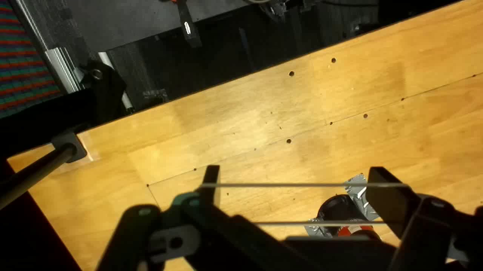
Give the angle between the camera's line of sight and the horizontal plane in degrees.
about 71 deg

